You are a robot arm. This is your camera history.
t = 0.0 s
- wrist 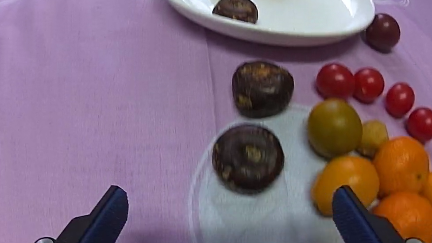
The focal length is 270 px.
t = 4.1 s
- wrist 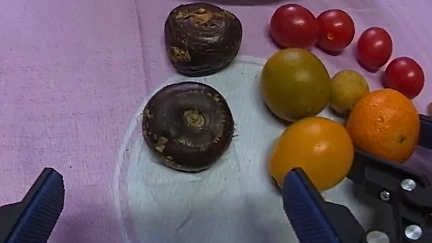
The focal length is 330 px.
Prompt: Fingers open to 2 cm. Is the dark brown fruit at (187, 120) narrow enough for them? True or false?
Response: False

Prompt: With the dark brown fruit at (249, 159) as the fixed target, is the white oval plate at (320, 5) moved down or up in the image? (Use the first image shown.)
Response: down

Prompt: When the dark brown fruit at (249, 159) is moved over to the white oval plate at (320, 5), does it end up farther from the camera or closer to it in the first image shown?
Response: farther

